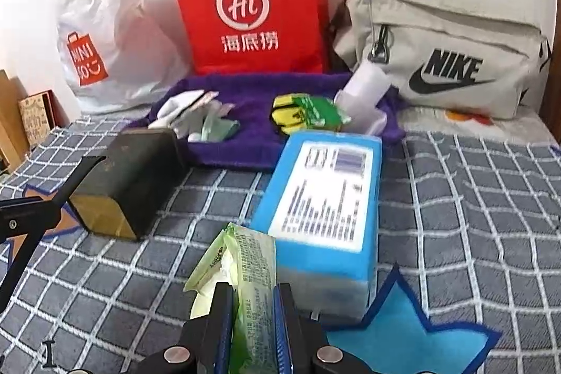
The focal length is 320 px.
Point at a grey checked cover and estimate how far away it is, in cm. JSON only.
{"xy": [499, 234], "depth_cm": 24.0}
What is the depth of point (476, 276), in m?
0.208
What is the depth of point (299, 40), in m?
0.448
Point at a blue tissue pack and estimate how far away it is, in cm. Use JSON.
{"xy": [318, 206], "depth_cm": 23.0}
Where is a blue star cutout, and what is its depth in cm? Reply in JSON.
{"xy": [397, 339], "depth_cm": 20.0}
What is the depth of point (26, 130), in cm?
84.7
